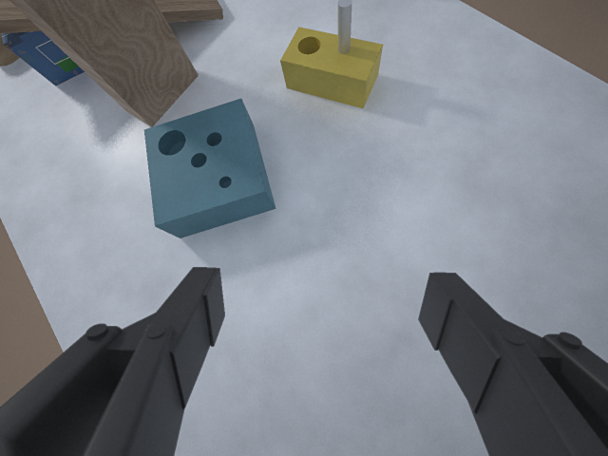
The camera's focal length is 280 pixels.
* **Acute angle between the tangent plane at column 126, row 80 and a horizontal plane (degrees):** 90 deg
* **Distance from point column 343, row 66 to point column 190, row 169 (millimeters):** 158 mm
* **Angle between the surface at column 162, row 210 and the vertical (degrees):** 90 deg
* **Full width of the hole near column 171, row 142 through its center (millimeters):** 25 mm
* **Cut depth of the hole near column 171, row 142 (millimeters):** 16 mm
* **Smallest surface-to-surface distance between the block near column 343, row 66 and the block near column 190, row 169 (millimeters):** 52 mm
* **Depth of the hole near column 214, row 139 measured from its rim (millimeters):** 12 mm
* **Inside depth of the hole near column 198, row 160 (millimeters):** 11 mm
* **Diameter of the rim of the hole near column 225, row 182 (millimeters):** 10 mm
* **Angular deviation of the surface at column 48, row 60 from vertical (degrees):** 0 deg
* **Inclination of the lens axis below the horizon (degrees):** 72 deg
